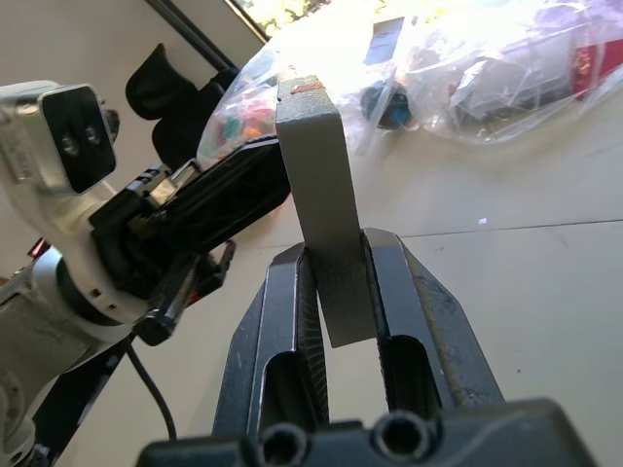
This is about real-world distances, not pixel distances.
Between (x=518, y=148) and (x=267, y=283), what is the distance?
28.1 centimetres

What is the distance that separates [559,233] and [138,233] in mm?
233

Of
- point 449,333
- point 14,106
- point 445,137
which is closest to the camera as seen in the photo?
point 449,333

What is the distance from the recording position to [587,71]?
0.270m

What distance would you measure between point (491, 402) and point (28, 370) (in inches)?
8.06

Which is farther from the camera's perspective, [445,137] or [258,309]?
[445,137]

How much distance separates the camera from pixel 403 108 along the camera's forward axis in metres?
0.395

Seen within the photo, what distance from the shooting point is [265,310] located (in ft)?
0.241

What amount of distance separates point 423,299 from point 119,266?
0.444 ft

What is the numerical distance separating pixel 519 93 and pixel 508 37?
0.084 m

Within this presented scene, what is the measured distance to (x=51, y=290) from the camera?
0.549 feet

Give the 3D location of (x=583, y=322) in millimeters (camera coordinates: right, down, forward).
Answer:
(141, 48, 196)

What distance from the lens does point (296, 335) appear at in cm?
6.6

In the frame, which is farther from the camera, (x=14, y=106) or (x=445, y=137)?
(x=445, y=137)

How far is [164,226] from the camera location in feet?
0.504

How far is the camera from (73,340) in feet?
0.588

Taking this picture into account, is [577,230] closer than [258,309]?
No

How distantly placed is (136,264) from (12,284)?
0.067m

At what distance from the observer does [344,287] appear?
10.1cm

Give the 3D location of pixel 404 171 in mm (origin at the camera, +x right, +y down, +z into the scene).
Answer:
(89, -57, 368)

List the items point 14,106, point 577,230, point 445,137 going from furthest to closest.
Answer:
point 445,137, point 577,230, point 14,106

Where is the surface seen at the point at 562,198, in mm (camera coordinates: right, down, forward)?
(161, -21, 242)

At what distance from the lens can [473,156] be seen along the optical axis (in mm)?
319
